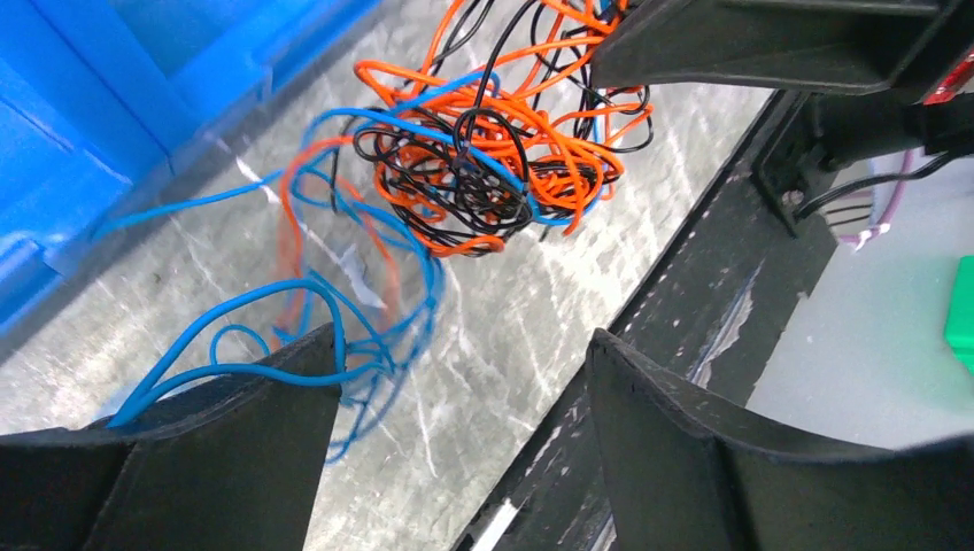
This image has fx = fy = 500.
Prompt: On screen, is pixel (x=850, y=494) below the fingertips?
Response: Yes.

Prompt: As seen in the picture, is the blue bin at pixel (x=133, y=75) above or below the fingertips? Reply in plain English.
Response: The blue bin at pixel (x=133, y=75) appears above the fingertips in the picture.

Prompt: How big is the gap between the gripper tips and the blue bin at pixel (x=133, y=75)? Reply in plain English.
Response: Something like 4.3 inches.

